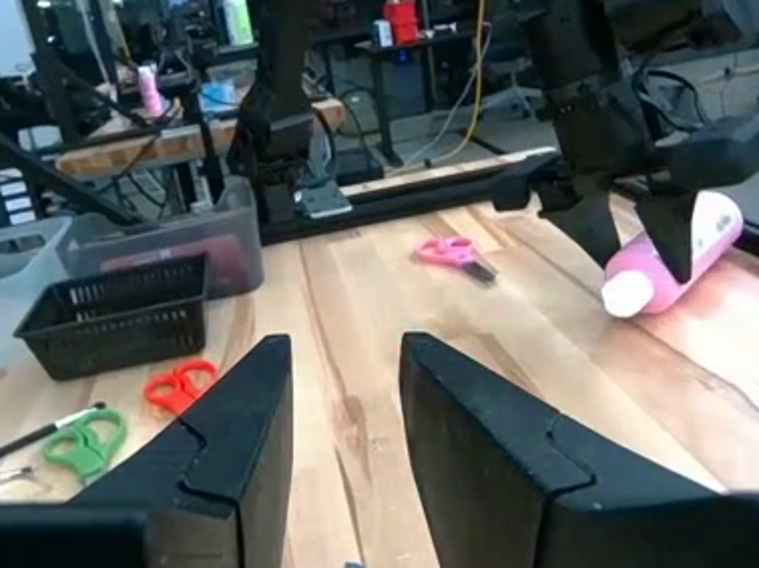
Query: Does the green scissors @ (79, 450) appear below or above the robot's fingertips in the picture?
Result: below
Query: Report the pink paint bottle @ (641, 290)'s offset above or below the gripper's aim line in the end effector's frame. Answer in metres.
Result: down by 0.121
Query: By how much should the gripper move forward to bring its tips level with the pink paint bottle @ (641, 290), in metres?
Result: 0.313
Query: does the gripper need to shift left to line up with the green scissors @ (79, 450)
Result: yes
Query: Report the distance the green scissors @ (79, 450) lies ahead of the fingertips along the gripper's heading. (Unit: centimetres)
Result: 25.9
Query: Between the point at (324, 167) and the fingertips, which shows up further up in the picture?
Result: the point at (324, 167)
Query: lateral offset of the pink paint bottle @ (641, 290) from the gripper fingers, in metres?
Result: right by 0.226
